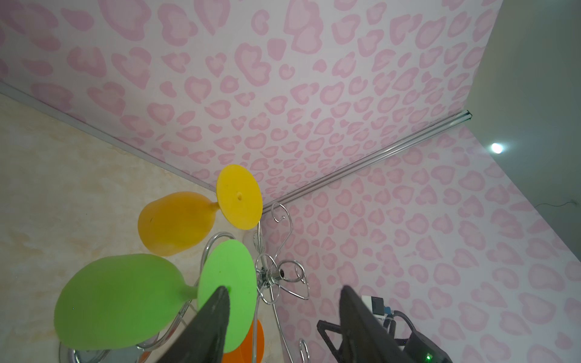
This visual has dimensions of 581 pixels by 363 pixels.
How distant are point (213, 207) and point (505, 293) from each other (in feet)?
2.88

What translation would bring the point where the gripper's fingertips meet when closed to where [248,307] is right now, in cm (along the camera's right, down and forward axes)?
(-2.9, 5.5, 8.8)

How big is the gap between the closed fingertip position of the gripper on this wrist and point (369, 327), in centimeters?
4.1

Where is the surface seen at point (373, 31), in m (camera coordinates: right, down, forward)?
(0.212, -0.327, 0.472)

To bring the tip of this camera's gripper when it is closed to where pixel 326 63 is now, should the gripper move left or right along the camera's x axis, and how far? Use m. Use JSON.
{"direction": "right", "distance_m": 0.109}

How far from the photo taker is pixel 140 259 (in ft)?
0.65

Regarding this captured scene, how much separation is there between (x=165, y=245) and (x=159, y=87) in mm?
338

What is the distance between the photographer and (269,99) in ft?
1.78

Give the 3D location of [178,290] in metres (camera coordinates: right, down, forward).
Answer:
(-0.097, 0.095, 0.189)

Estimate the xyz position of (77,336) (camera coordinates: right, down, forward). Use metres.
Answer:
(-0.165, 0.117, 0.164)

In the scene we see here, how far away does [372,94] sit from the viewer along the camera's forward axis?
24.52 inches

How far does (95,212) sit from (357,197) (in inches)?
33.22

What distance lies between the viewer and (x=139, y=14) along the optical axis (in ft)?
1.12

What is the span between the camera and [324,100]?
596 mm

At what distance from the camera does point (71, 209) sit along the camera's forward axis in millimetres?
367

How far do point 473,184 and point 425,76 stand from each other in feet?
1.33

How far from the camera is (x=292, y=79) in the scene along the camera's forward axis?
1.686 ft

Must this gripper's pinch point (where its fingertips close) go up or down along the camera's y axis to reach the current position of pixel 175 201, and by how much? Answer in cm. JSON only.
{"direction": "up", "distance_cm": 2.6}

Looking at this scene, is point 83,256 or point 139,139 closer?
point 83,256

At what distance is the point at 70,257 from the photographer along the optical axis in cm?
34.2

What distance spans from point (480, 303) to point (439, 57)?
0.70 metres

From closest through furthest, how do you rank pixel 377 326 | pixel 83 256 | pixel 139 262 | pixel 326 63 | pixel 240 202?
pixel 377 326
pixel 139 262
pixel 240 202
pixel 83 256
pixel 326 63

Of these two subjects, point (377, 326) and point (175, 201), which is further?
point (175, 201)

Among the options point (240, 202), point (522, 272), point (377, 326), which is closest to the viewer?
point (377, 326)

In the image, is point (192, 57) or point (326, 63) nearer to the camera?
point (192, 57)

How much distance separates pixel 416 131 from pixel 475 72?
0.781ft

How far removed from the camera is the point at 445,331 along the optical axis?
2.080 feet
